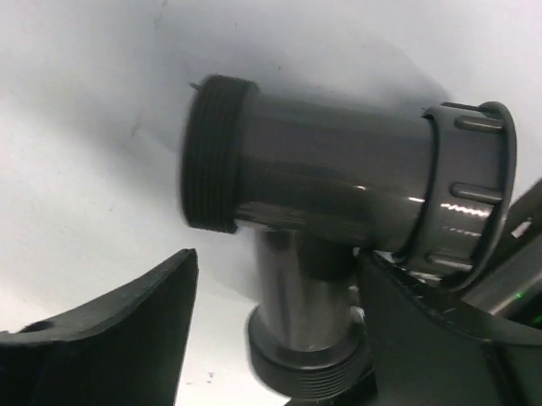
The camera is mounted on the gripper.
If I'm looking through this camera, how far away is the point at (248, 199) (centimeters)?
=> Somewhere near 12.5 cm.
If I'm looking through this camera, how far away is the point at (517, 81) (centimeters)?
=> Somewhere near 15.1 cm.
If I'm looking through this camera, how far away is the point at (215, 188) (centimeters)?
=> Somewhere near 12.3 cm.
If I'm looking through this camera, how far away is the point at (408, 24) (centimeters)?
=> Somewhere near 14.5 cm.
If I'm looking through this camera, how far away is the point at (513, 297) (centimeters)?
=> Somewhere near 18.7 cm.
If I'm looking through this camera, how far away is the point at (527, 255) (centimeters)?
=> Somewhere near 18.3 cm.
